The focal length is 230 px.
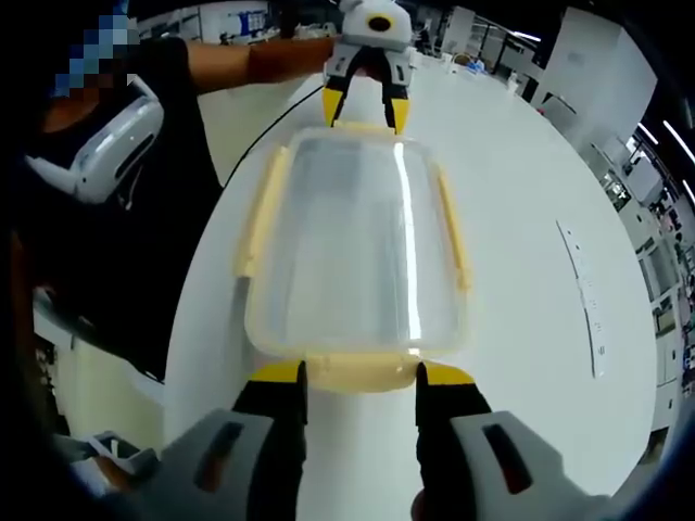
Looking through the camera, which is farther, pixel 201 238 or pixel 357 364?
pixel 201 238

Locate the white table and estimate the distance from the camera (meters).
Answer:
(532,217), 0.302 meters

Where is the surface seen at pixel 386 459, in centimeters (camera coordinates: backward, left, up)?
(-14.5, -2.3, -17.1)

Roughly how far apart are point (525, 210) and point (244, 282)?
1.394 feet

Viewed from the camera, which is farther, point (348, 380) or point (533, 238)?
point (533, 238)

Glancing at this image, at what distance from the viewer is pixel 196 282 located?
0.208m

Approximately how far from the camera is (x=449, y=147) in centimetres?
36.8

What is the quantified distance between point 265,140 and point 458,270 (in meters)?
0.370

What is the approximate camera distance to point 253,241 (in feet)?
0.454

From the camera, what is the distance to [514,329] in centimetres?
21.0

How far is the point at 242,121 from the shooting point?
1670 millimetres

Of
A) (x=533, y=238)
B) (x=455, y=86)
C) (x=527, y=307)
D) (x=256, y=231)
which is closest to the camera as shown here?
(x=256, y=231)

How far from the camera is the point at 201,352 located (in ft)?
0.573

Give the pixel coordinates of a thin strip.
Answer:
[589, 306]

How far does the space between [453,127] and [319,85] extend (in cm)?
38.3

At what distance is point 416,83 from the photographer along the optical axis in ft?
1.896

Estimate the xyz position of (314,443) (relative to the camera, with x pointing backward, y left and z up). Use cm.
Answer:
(-14.9, 3.8, -15.4)

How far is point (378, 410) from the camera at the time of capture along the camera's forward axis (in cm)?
16.8

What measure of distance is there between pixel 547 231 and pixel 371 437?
0.398m
